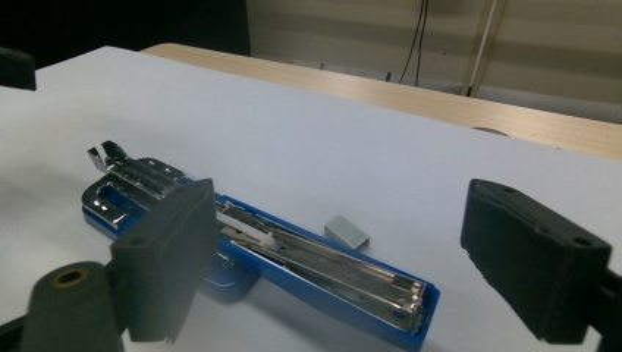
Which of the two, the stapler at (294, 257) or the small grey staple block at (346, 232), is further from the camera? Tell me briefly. My answer is the small grey staple block.
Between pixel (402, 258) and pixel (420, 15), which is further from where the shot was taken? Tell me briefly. Pixel (420, 15) is farther.
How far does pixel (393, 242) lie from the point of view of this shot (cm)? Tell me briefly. Looks like 17.9 cm.
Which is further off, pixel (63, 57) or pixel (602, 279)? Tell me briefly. Pixel (63, 57), I'd say.
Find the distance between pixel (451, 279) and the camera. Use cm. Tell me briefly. Close to 16.0 cm.
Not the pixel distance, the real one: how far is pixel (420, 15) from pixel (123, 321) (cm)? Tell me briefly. Roughly 137.5 cm.
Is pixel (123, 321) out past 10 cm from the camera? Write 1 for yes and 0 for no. 0
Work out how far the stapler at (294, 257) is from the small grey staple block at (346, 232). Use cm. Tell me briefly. approx 4.9 cm
